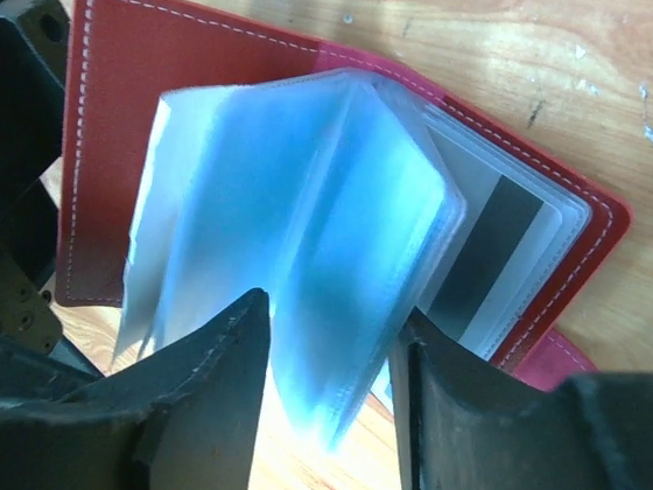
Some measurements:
- Of the spot at pixel <584, 387> and the spot at pixel <130, 158>, which sits deeper in the scene?
- The spot at pixel <130, 158>
- How far does the camera sit from the spot at pixel <247, 222>?
- 0.136 metres
- What's the length of the vector from the spot at pixel <288, 186> to the spot at pixel <146, 316>?
- 0.060 metres
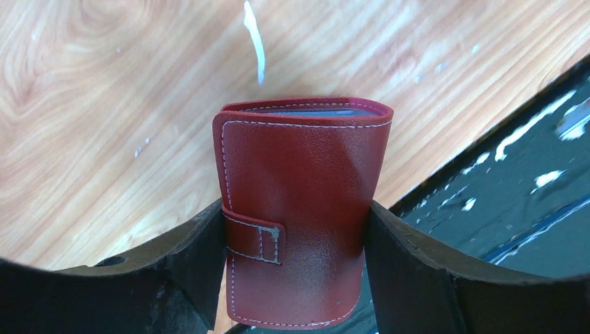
- Of the spot at pixel <158, 96> and the spot at pixel <548, 242>, which sits deeper in the scene?
- The spot at pixel <548, 242>
- How far does the camera sit from the spot at pixel <174, 222>?
- 0.172 metres
- What's the length of the vector from the spot at pixel <158, 96> to the spot at pixel <174, 222>?
- 0.071 metres
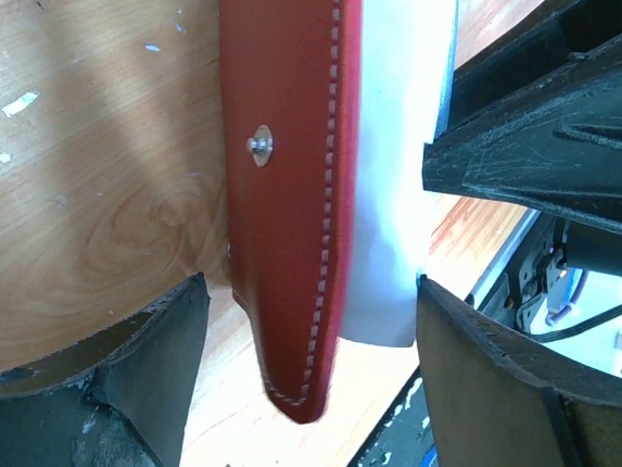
- Of the spot at pixel <169, 310> and the spot at pixel <207, 221>, which sits deeper in the scene?
- The spot at pixel <207, 221>
- How far does the camera sit from the spot at pixel <402, 122>?
- 0.118 metres
- What's the length of the vector from the spot at pixel <591, 159> to the spot at pixel <89, 207>?
- 0.132 metres
